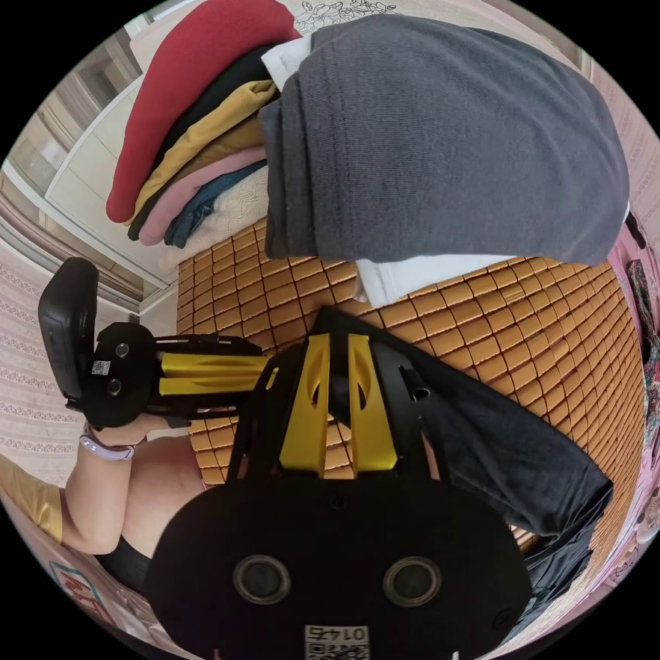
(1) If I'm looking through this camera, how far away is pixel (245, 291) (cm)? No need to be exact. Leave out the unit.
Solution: 23
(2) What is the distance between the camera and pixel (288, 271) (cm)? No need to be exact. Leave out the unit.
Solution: 22
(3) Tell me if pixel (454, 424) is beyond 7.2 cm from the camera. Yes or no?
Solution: Yes.
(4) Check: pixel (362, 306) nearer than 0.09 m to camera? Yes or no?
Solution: No.
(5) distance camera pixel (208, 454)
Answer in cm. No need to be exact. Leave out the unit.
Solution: 18
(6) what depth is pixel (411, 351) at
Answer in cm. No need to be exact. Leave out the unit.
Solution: 17
